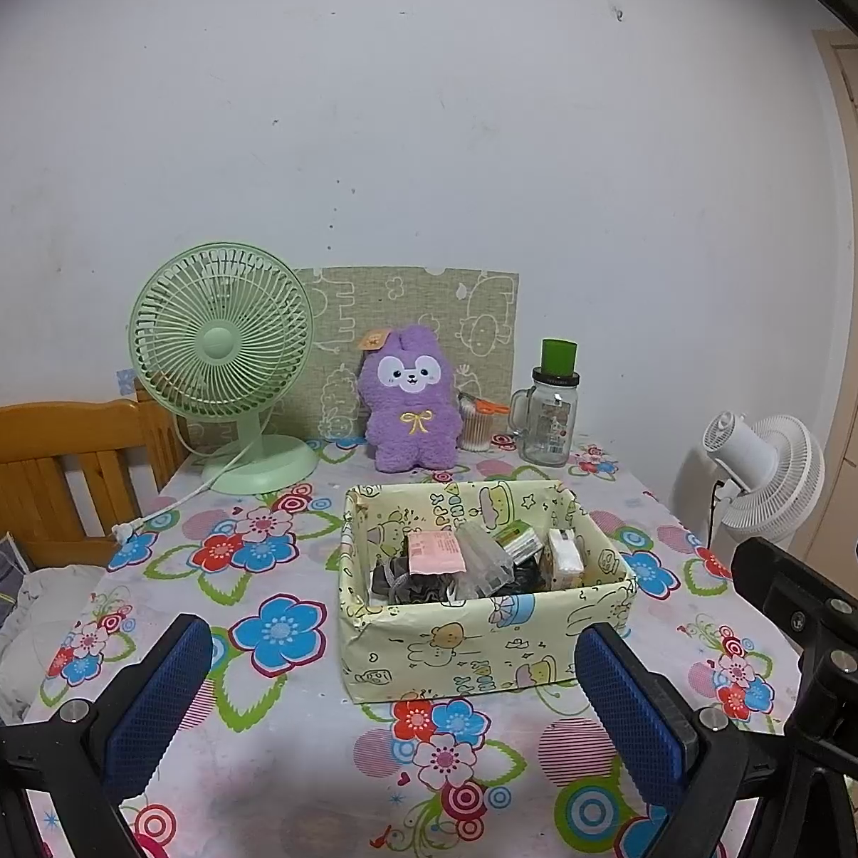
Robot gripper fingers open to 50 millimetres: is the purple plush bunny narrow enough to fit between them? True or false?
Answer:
False
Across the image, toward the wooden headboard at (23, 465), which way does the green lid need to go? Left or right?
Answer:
Left
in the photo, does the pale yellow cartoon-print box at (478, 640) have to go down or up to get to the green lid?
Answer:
Up
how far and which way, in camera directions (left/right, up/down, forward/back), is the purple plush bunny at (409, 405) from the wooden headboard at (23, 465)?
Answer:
Right: 765 millimetres, then up: 65 millimetres, then back: 53 millimetres
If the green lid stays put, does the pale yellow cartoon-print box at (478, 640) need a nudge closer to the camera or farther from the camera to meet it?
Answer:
Farther
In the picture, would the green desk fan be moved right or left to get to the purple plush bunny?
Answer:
Right
